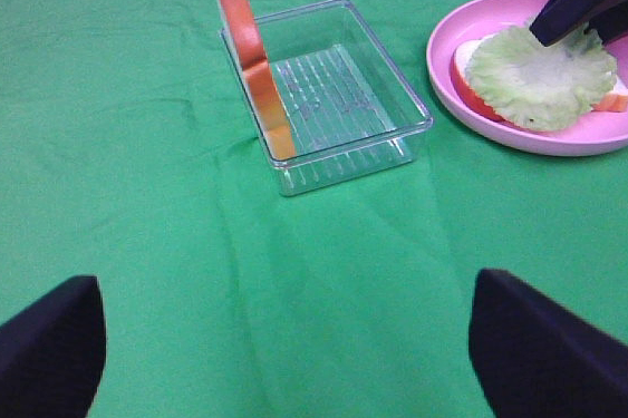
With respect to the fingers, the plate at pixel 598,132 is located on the right.
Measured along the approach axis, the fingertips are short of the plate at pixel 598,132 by 341 mm.
